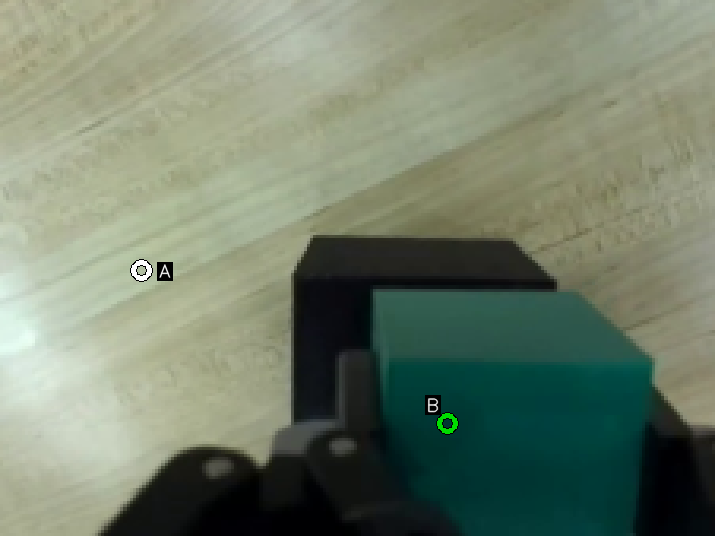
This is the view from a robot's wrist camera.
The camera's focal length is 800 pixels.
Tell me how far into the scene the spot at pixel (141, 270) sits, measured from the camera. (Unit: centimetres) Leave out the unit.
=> 27.2
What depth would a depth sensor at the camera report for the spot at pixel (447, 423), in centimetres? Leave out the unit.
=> 13.8
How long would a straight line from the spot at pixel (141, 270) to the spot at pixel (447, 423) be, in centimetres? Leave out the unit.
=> 16.3
